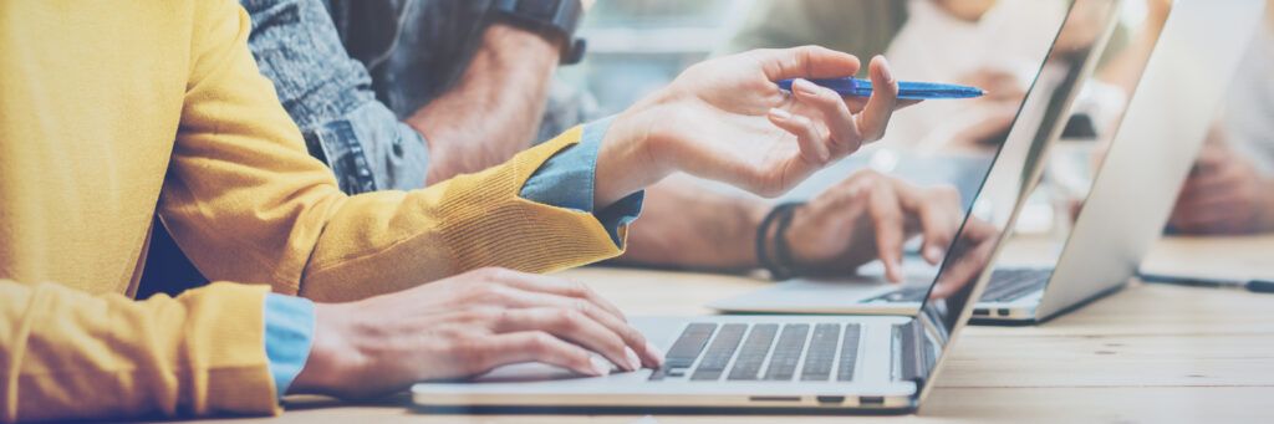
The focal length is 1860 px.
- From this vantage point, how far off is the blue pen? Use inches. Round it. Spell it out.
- Forty-three inches
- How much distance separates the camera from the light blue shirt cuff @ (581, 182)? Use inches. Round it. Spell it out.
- Forty-eight inches
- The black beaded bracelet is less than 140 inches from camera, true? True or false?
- True
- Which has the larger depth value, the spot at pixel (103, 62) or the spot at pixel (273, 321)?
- The spot at pixel (103, 62)
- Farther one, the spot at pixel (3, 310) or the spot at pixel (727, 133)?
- The spot at pixel (727, 133)
